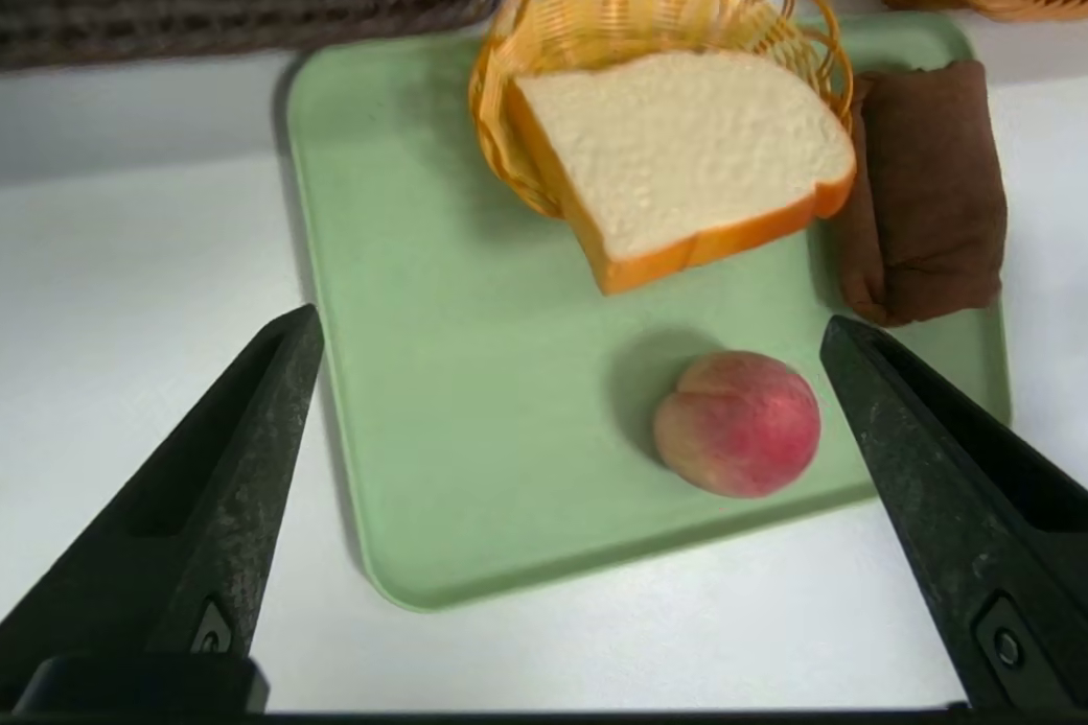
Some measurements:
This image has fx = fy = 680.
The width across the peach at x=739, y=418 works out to 7 cm.
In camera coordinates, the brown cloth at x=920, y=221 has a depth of 33 cm.
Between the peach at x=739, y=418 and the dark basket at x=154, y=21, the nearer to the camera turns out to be the dark basket.
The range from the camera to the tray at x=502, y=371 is 34 cm.
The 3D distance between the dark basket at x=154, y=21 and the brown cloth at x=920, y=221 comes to 34 cm.
